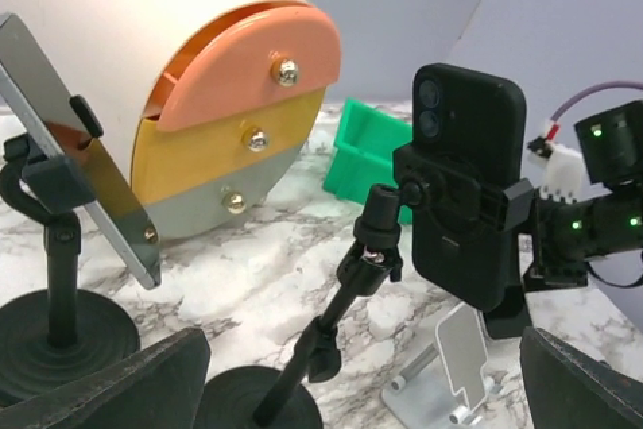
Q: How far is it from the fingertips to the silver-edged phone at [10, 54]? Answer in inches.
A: 8.5 inches
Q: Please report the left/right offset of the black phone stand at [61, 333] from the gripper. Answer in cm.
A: left 23.5 centimeters
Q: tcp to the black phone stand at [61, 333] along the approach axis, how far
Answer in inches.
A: 5.3 inches
